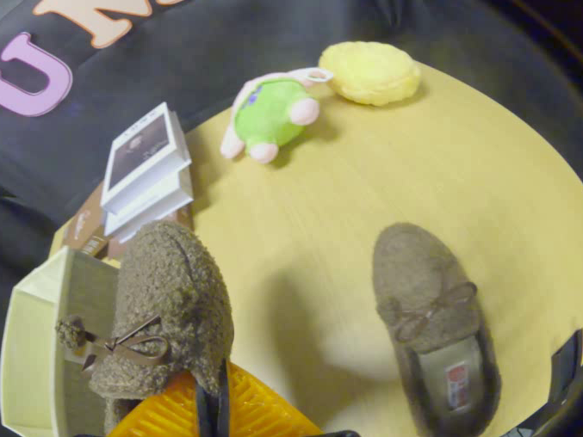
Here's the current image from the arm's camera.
* **depth reading for the green plush toy @ 274,115:** 38.0 cm
* **measured depth of the yellow round cushion @ 370,72:** 37.2 cm
* **the cream box @ 34,351 range from camera:** 23.6 cm
* **pixel 428,185 camera depth:** 33.1 cm
